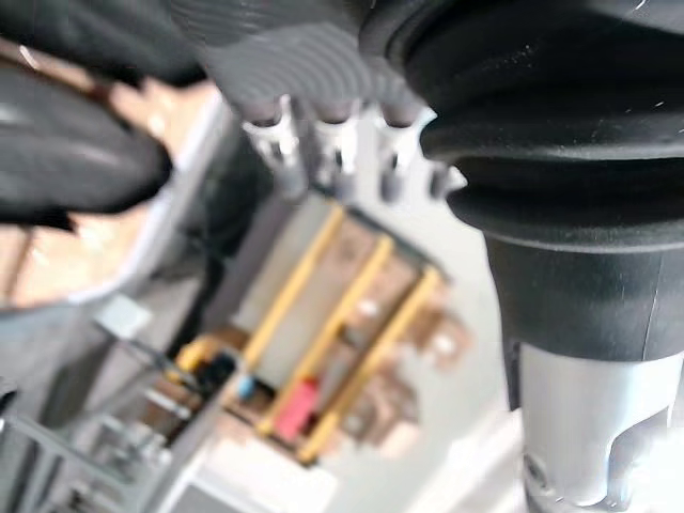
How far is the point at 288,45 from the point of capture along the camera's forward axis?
80 millimetres

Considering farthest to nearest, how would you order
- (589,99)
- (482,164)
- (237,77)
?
1. (237,77)
2. (482,164)
3. (589,99)

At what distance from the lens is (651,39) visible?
0.137 feet

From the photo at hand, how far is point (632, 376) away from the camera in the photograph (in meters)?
0.068

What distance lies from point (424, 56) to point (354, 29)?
20mm

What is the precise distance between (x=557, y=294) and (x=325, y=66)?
0.255 ft

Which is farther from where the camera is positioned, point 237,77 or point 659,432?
point 237,77

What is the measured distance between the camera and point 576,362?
0.236 ft

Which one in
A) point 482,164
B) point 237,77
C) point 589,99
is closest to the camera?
point 589,99

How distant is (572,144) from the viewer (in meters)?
0.046

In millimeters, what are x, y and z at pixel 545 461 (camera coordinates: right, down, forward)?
(52, 53, 88)

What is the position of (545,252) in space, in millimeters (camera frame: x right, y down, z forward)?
(37, -2, 63)

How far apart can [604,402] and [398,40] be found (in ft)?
0.290

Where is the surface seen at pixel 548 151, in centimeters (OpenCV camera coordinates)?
(3.0, -1.7, 4.9)

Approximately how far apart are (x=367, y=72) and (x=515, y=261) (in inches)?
2.39

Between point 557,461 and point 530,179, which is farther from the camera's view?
point 557,461

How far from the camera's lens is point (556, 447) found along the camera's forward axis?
8.4cm

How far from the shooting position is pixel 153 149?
1.381 feet

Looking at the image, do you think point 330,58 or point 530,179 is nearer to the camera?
point 530,179

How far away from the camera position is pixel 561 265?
0.063 metres

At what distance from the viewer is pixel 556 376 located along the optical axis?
78 mm
